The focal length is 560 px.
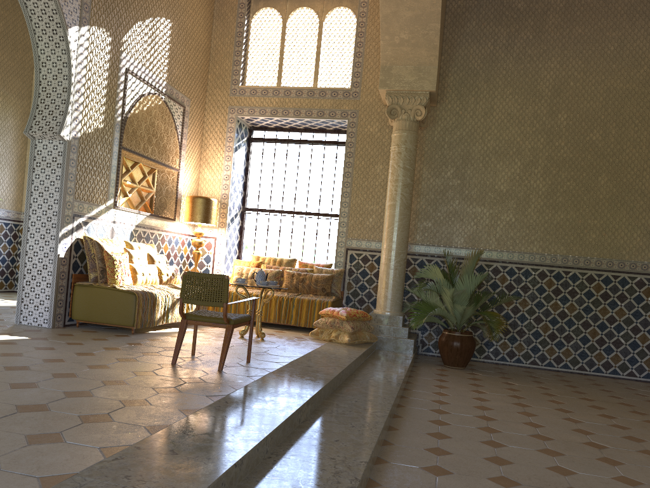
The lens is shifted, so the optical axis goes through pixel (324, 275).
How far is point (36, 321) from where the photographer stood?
9.33m

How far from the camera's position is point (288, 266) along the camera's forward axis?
1336 centimetres

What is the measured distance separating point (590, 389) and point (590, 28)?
7740mm

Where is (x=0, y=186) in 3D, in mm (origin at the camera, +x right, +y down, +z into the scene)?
(-8336, -2285, 14457)

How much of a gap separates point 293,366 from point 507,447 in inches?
120

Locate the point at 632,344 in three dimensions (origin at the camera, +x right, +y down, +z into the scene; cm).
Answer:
(657, 146, 1200)

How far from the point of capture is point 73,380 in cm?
586

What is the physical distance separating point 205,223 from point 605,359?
377 inches

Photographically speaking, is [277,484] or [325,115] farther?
[325,115]

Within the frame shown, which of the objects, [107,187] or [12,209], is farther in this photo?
[12,209]

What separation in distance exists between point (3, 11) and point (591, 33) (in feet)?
45.9

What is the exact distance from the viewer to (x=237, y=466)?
3941 mm

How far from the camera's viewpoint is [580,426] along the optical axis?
7.48 meters

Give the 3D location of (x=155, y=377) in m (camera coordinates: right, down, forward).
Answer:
(-1.91, 1.15, 6.36)

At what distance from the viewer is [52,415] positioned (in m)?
4.59

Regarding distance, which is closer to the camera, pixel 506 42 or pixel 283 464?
pixel 283 464

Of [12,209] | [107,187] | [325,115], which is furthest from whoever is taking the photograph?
[12,209]

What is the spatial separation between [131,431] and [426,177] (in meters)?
10.0

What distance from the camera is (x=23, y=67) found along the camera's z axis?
48.6 feet

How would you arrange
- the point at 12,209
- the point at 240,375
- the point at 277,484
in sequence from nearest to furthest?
the point at 277,484 < the point at 240,375 < the point at 12,209

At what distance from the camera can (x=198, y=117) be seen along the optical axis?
13.8m

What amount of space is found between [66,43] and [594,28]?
418 inches

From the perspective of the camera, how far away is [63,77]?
9.23 meters
